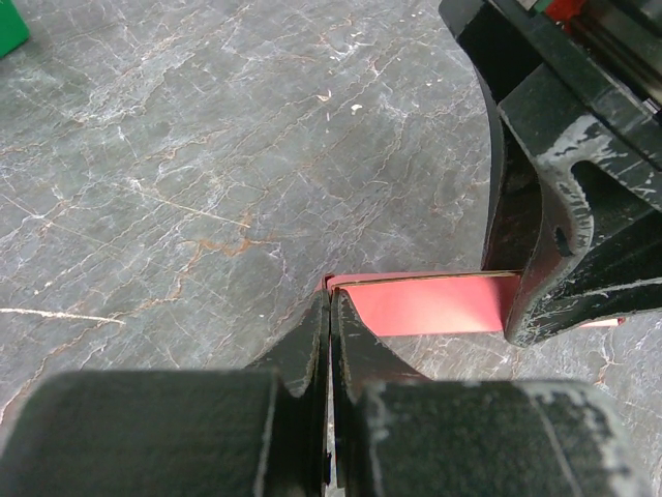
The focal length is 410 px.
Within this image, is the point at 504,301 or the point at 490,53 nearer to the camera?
the point at 490,53

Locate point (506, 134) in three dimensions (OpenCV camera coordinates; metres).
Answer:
(0.052, -0.035, 0.124)

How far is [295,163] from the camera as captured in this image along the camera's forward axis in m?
0.275

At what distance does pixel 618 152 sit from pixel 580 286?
0.076 metres

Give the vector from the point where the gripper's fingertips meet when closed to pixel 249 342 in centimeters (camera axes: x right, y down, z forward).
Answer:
(-4.7, 3.2, 7.7)

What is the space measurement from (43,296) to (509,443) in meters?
0.263

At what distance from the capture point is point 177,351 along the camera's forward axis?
0.220 metres

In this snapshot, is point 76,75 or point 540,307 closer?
point 540,307

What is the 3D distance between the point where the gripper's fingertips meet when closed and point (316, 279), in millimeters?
95

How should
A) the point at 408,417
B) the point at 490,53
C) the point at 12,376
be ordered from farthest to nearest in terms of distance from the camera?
the point at 12,376 → the point at 490,53 → the point at 408,417

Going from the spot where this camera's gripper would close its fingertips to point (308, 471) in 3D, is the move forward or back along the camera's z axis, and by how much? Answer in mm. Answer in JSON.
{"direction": "back", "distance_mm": 86}

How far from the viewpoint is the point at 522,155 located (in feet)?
0.429

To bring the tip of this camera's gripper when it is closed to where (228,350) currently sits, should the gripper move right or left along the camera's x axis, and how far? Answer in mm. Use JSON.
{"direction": "left", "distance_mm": 58}

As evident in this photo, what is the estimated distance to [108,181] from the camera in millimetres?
256

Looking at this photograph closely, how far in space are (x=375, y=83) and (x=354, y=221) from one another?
0.120 meters

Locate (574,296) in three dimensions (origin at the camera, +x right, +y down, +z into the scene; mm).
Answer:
(77, 15, 131)

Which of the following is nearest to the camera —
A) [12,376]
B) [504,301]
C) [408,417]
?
[408,417]

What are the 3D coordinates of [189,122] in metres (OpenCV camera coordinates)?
(-0.102, -0.088, 0.279)

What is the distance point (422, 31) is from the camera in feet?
1.108

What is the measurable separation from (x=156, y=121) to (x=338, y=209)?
140 mm

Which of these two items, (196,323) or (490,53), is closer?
(490,53)

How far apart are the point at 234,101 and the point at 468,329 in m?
0.226

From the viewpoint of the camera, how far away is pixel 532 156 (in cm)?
7.1

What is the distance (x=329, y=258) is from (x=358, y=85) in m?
0.144

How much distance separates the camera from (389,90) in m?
0.308

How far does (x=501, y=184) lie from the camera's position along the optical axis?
14.0cm

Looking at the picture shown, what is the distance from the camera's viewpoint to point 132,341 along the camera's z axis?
22.0 centimetres
